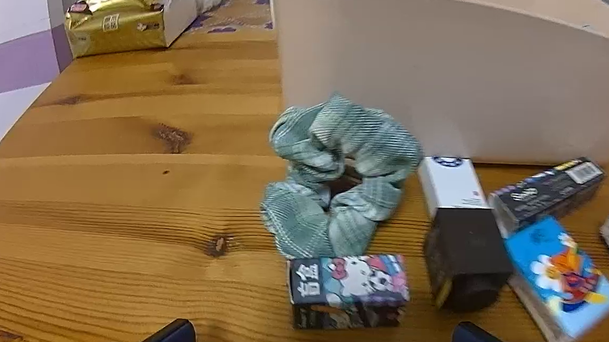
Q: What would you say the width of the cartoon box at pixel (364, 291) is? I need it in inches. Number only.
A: 1.3
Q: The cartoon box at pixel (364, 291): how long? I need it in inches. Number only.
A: 2.0
